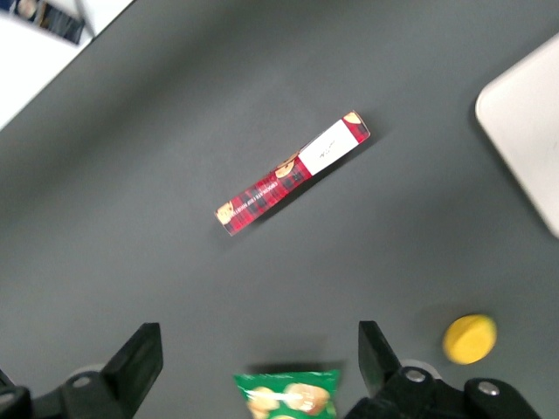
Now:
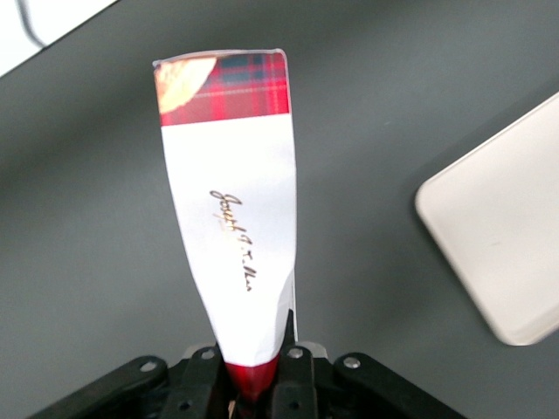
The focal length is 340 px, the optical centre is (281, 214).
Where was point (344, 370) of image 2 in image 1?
on the gripper
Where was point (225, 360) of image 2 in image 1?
moved
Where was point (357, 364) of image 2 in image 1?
on the gripper
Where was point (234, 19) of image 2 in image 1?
out of view
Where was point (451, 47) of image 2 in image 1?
out of view
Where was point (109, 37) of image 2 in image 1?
out of view
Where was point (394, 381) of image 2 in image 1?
on the gripper
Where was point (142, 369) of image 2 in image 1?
on the gripper
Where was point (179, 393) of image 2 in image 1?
on the gripper
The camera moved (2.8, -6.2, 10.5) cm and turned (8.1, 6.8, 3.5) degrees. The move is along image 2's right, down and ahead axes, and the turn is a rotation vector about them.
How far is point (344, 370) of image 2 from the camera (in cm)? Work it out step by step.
Match in image 1: it moves with the camera, so can't triangulate
Depth ~ 10.5 cm
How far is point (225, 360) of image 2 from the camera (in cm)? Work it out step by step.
Match in image 1: it moved, so can't triangulate
Depth ~ 11.0 cm
